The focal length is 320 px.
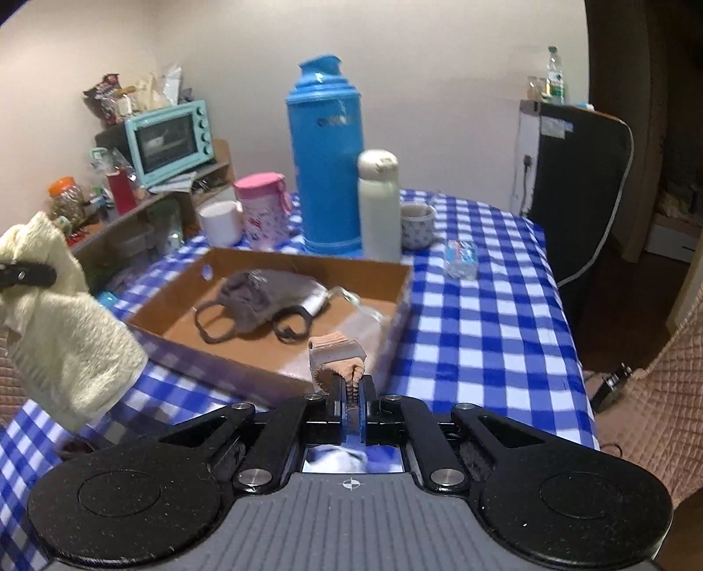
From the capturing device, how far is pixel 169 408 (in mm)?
330

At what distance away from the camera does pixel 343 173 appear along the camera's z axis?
50.6 centimetres

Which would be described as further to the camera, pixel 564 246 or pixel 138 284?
pixel 564 246

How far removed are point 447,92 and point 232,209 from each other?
865 mm

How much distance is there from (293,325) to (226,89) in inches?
50.12

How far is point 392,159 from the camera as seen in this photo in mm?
456

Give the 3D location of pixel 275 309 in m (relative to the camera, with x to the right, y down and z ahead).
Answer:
(-0.102, 0.008, 0.435)

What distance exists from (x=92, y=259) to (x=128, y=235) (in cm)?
18.4

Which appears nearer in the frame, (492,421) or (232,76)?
(492,421)

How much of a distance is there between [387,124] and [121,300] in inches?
41.20

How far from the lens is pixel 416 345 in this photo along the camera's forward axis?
0.394m

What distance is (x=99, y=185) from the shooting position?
909 millimetres

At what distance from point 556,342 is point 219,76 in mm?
1525

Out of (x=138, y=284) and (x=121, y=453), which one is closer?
(x=121, y=453)

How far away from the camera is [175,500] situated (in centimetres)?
4.5

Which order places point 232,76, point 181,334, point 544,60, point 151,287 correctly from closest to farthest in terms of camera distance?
point 181,334 → point 151,287 → point 544,60 → point 232,76

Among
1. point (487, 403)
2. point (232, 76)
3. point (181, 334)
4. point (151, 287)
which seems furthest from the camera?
point (232, 76)

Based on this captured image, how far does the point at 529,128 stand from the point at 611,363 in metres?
1.197

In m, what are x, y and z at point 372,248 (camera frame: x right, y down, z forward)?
(0.036, -0.092, 0.542)

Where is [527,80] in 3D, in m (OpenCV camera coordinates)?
(0.608, -0.770, 0.813)

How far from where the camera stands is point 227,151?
131.1 centimetres

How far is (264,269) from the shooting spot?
1.654 ft

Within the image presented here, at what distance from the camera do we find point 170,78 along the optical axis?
1047 mm
